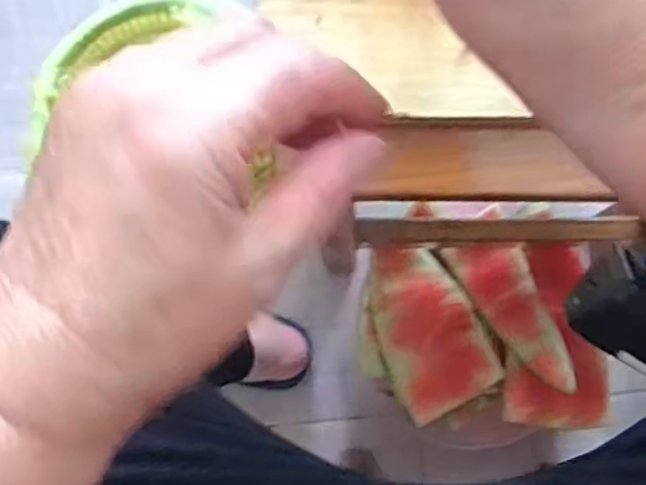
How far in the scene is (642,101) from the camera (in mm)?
180

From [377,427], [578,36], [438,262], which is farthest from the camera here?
[377,427]

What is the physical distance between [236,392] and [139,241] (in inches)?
24.02

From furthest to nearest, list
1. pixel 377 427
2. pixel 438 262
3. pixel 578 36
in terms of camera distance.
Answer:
pixel 377 427, pixel 438 262, pixel 578 36

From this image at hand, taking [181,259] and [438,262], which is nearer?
[181,259]

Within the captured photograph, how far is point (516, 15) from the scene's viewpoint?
18.2 centimetres

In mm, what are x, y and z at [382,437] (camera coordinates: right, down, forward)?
(72, 231, 808)

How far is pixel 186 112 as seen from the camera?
0.588 feet

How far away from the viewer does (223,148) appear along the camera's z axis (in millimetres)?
184

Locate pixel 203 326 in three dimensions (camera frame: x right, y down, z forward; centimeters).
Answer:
(-3.0, 2.3, 19.1)

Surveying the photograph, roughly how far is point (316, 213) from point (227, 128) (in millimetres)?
39

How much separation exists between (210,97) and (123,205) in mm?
34

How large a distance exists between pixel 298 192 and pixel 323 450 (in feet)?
2.135

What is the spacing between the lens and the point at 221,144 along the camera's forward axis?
18.4cm

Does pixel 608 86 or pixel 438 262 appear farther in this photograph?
pixel 438 262

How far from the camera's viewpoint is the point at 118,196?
177 mm

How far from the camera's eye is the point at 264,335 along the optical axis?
705 mm

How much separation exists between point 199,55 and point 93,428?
0.102m

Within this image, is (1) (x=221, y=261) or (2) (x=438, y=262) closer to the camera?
(1) (x=221, y=261)

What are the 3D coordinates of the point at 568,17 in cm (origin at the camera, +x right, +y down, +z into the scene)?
(6.2, -5.5, 17.6)

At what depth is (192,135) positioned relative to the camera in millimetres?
179

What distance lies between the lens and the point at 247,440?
0.433 metres

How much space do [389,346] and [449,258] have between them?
0.357 ft
